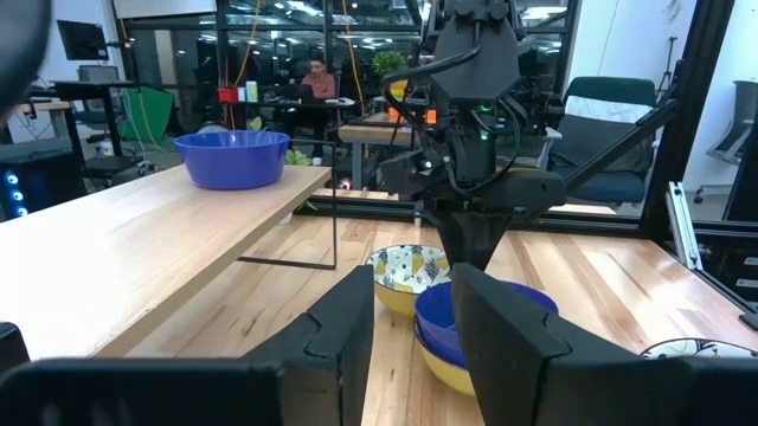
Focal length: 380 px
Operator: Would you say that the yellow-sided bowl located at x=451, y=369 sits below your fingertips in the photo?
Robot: Yes.
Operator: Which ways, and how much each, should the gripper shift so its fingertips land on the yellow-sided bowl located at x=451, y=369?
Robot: Right 43mm, then down 155mm, then forward 139mm.
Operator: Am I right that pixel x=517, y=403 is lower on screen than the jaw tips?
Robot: Yes.
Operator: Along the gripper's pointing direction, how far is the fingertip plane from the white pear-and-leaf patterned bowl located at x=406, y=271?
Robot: About 344mm.
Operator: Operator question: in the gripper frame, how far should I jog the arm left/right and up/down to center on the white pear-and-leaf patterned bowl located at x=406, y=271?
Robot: Right 21mm, then down 180mm.
